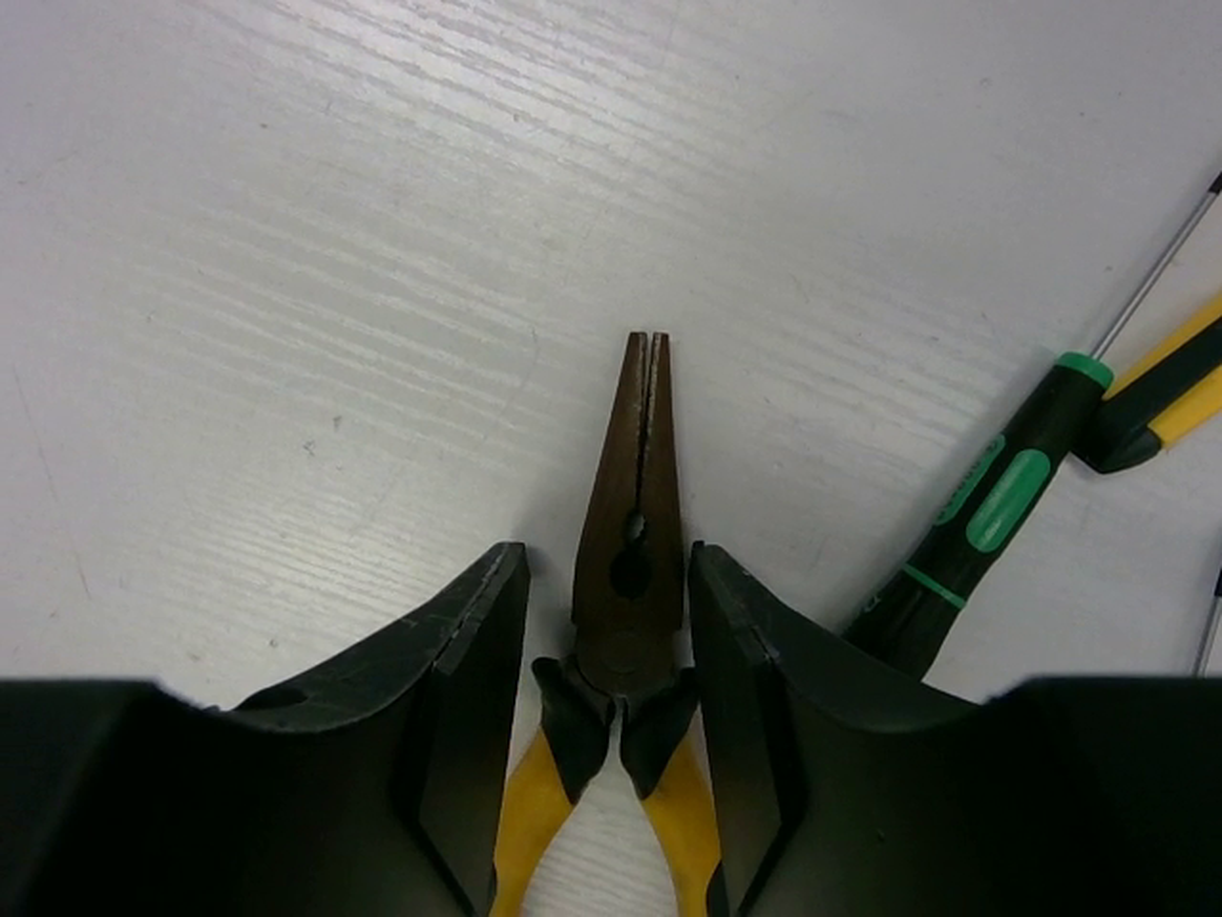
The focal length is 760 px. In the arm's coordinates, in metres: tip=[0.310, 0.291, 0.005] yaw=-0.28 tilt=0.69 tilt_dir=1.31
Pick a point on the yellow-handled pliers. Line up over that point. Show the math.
Yellow-handled pliers: pixel (640, 430)
Spot straight below the gripper: (604, 560)
Offset right in the image ≈ 0.008 m
Offset up in the image ≈ 0.026 m
Image right, in the arm's axes = (cos(yaw), sin(yaw)) = (cos(-0.28), sin(-0.28)) = (0.961, -0.276)
Image up, in the arm's axes = (-sin(yaw), cos(yaw)) = (0.276, 0.961)
Move = offset right × image right + offset up × image up = 0.008 × (0.961, -0.276) + 0.026 × (0.276, 0.961) = (0.015, 0.023) m
Target = tip + move = (0.310, 0.291) + (0.015, 0.023) = (0.325, 0.314) m
Length of the move = √(0.015² + 0.023²) = 0.027 m
Lined up before moving (within 0.02 m)? 0.027 ≥ 0.02, so no
